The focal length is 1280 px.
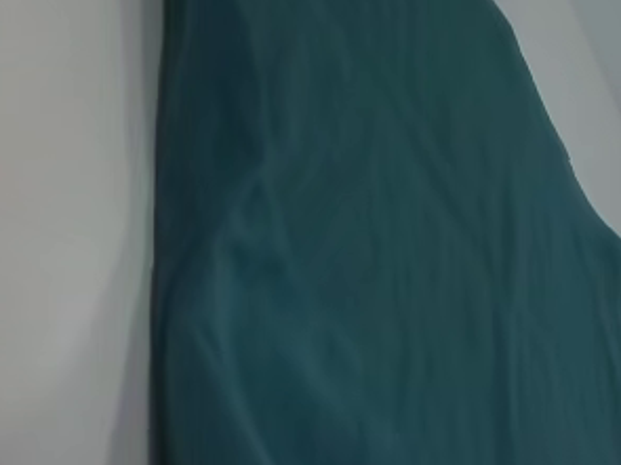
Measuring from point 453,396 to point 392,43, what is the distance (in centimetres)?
15.9

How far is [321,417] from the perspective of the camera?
0.319 m

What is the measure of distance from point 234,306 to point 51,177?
0.058 meters

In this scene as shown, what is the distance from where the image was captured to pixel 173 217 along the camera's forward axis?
295 mm

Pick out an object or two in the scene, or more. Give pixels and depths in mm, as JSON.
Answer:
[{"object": "blue shirt", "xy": [379, 388], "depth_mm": 388}]

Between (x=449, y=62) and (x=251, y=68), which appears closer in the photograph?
(x=251, y=68)

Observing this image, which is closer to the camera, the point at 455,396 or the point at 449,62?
the point at 455,396

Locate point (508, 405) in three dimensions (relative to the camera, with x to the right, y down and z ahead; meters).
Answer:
(0.081, 0.071, 0.519)

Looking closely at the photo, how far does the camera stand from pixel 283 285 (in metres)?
0.329

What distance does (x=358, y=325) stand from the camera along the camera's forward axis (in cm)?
38.9

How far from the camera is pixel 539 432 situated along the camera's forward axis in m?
0.552

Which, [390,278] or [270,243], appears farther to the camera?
[390,278]

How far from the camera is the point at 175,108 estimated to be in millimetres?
314

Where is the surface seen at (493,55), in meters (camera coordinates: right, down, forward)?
(0.101, -0.098, 0.710)

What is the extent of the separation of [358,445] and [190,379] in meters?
0.076

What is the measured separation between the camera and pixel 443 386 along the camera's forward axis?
1.468 feet

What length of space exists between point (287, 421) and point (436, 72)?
30.9 cm

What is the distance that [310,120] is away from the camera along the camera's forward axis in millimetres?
407
